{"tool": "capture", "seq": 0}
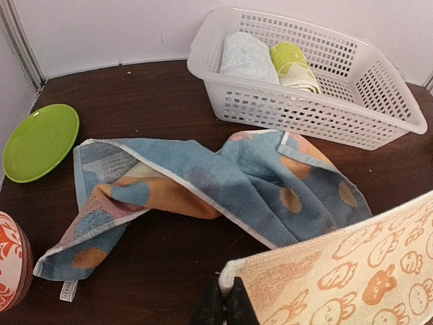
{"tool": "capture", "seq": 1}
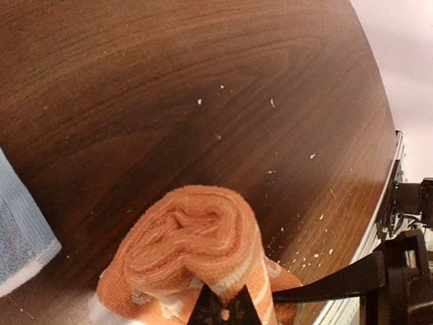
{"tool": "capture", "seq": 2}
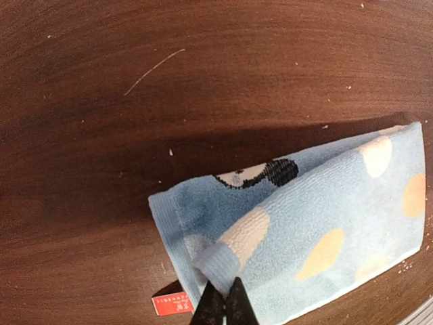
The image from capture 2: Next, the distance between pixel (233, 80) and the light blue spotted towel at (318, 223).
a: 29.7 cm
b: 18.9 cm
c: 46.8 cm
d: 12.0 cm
d: 12.0 cm
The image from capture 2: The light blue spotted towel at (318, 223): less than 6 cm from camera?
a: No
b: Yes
a: No
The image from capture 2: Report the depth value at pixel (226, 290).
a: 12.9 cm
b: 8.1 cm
b: 8.1 cm
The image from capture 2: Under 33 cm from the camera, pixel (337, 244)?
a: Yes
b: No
a: Yes
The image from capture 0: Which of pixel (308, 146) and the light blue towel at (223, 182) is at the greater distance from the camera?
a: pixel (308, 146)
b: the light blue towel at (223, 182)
a: pixel (308, 146)
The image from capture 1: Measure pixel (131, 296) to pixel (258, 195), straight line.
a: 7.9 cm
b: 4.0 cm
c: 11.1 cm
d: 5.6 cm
c: 11.1 cm
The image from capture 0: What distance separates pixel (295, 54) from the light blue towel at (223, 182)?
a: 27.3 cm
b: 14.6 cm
a: 27.3 cm
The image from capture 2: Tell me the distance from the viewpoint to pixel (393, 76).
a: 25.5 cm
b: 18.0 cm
b: 18.0 cm
